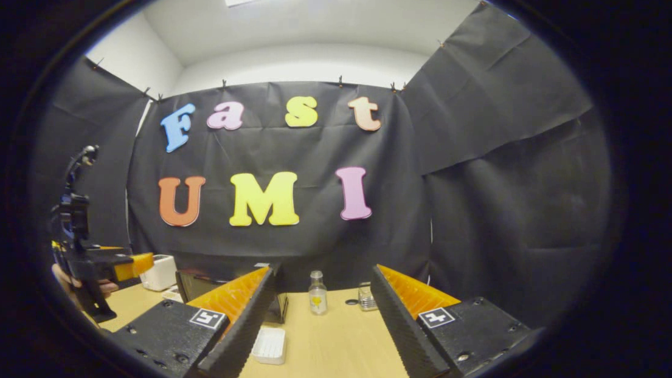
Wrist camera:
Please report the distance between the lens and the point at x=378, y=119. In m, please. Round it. Somewhere near 1.12 m.
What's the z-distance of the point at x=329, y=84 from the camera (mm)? Looks like 1139 mm.
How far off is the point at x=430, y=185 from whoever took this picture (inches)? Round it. Looks like 39 in.
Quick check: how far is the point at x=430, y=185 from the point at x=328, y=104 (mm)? The distance is about 801 mm.
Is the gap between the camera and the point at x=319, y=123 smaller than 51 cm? no
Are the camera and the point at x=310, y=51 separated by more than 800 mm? yes
